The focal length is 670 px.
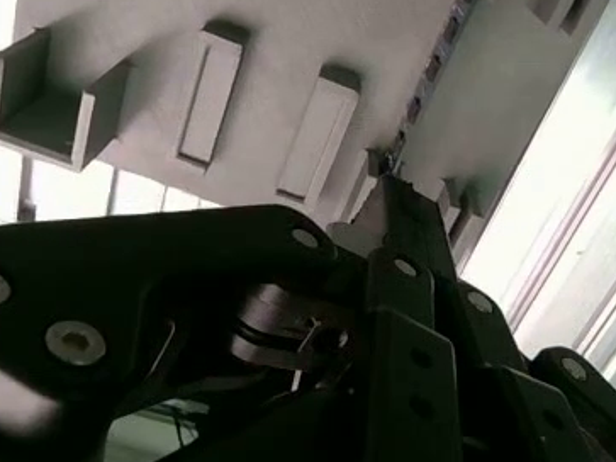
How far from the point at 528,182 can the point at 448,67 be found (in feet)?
0.213

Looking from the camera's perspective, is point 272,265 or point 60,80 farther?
point 60,80

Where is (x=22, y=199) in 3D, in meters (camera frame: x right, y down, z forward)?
(-0.132, -0.014, 0.322)

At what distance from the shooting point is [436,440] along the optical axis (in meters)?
0.077

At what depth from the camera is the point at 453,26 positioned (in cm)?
24.5

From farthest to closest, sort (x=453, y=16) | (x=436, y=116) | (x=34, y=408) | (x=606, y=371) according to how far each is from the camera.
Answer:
(x=606, y=371), (x=436, y=116), (x=453, y=16), (x=34, y=408)

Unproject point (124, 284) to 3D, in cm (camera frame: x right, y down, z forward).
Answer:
(-2.3, 0.7, 8.7)

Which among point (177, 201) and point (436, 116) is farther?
point (177, 201)

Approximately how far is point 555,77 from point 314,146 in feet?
0.327

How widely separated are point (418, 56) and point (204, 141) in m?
0.092

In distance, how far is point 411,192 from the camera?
0.529 ft

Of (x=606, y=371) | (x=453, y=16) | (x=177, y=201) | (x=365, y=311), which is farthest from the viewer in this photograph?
(x=606, y=371)

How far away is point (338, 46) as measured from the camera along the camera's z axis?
0.265 meters

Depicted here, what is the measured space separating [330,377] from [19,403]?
50 millimetres

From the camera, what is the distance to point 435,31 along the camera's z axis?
0.847 ft

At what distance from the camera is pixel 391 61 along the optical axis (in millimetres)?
265

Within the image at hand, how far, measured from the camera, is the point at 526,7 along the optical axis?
251 mm

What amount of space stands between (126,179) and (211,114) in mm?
61

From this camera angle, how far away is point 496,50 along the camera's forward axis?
26.0 centimetres

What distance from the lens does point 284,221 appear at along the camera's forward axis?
117mm

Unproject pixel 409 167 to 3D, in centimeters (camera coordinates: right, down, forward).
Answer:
(4.4, -2.7, 28.6)

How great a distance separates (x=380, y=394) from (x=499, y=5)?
0.209 m

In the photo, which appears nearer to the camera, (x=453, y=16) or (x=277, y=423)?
(x=277, y=423)
